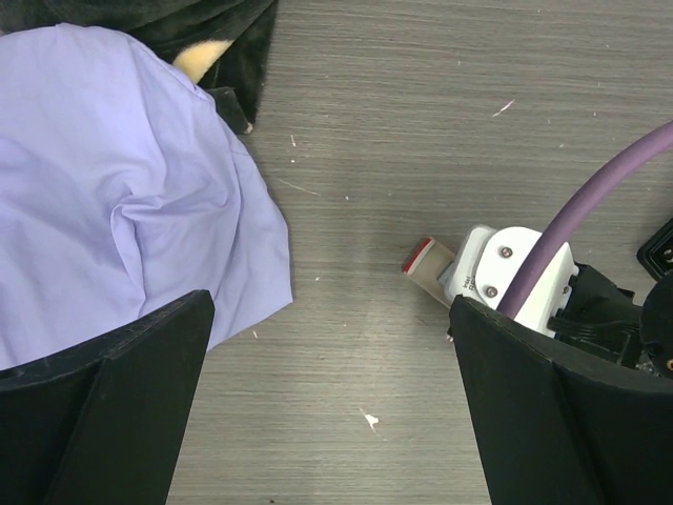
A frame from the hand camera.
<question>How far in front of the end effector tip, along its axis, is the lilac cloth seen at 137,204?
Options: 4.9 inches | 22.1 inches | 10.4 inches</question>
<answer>4.9 inches</answer>
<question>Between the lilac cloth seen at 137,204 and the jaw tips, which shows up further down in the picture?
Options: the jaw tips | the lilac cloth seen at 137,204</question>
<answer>the jaw tips</answer>
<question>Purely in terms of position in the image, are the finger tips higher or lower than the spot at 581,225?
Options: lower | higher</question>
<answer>lower</answer>
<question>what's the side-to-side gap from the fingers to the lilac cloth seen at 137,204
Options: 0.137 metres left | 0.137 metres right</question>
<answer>0.137 metres left</answer>
